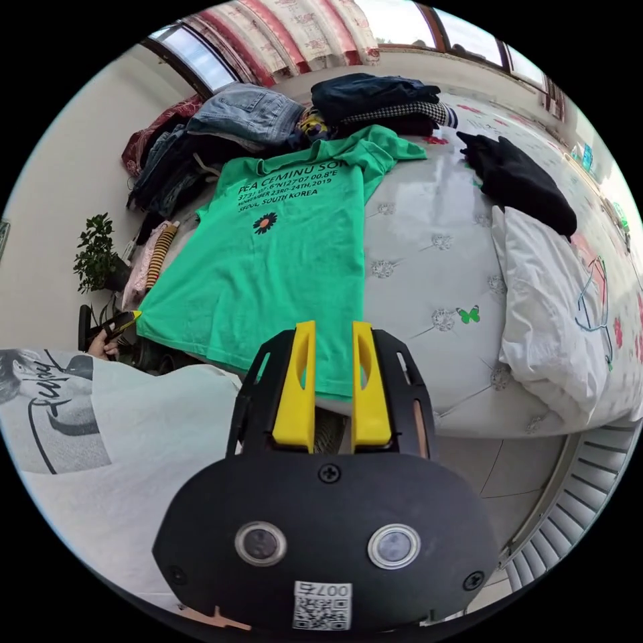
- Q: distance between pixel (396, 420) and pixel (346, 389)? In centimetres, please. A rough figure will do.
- 20 centimetres
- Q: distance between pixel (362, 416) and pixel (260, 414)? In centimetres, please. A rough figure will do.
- 4 centimetres
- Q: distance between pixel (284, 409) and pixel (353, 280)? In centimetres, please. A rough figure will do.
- 25 centimetres
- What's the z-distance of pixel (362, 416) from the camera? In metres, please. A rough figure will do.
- 0.06 metres
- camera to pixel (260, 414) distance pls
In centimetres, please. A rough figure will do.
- 7 centimetres
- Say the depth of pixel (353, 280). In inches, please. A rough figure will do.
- 11 inches
